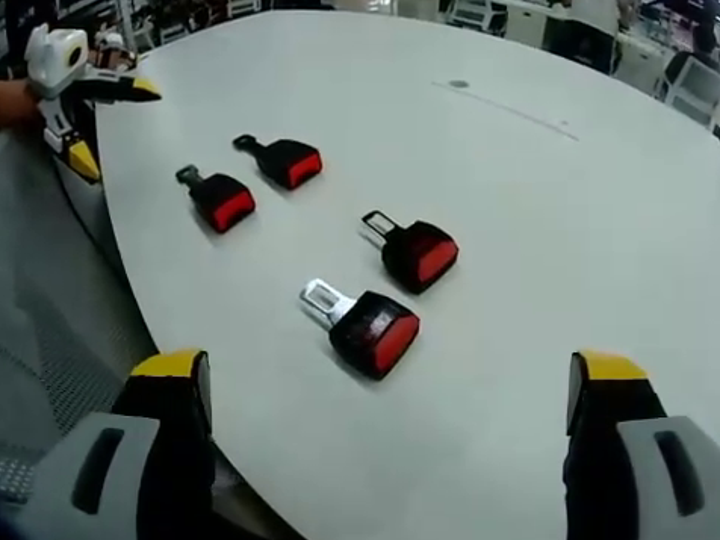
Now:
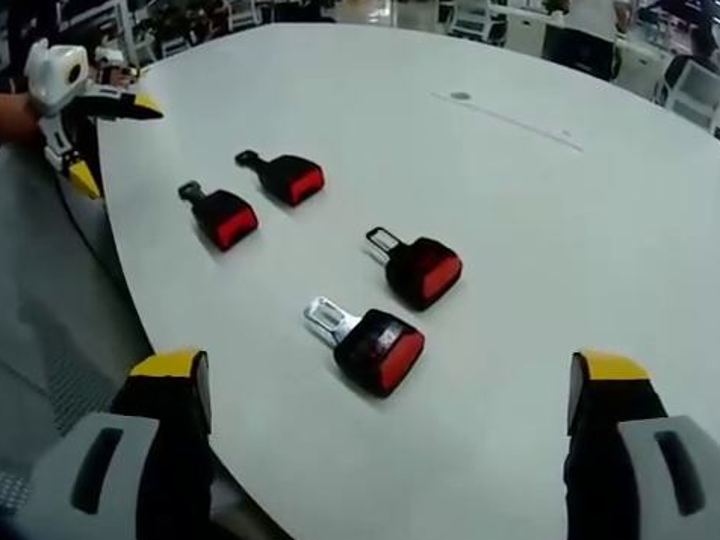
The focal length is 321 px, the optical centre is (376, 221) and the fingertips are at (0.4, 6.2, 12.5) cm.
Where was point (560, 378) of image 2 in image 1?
[558, 376]
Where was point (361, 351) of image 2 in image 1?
[357, 333]
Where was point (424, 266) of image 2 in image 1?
[419, 250]
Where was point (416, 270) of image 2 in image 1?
[412, 253]
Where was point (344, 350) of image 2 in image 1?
[339, 332]
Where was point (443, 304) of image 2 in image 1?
[439, 288]
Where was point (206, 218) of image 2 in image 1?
[203, 201]
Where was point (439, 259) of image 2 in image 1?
[434, 243]
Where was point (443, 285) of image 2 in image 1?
[439, 268]
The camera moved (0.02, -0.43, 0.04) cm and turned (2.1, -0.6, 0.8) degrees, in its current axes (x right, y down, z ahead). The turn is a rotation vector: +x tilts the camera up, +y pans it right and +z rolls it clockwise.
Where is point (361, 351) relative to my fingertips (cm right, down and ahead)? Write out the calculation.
In image 1: (357, 333)
Lens distortion: small
Corrected for the turn = (357, 333) rotated by (-2.1, 0.6, -0.8) degrees = (362, 347)
Shift in y = 347 - 351 = -4 px, too small to triangulate
Estimated depth ≈ 20.1 cm
Right of the camera ≈ -1.0 cm
Down from the camera ≈ 8.6 cm
Offset = (right, down, depth) - fingertips = (-1.0, 8.6, 20.1) - (0.4, 6.2, 12.5) = (-1.4, 2.4, 7.6) cm
Between the fingers? no
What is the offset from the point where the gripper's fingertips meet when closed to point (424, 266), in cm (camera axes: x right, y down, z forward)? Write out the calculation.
In image 1: (419, 250)
Lens distortion: small
Corrected for the turn = (419, 250) rotated by (-2.1, 0.6, -0.8) degrees = (423, 261)
Shift in y = 261 - 266 = -5 px, too small to triangulate
Estimated depth ≈ 25.1 cm
Right of the camera = (x - centre x) · depth / focal length = (424 - 376) · 25.1 / 321 = 3.8 cm
Down from the camera = (y - centre y) · depth / focal length = (266 - 221) · 25.1 / 321 = 3.5 cm
Offset = (right, down, depth) - fingertips = (3.8, 3.5, 25.1) - (0.4, 6.2, 12.5) = (3.4, -2.7, 12.6) cm
Between the fingers? no
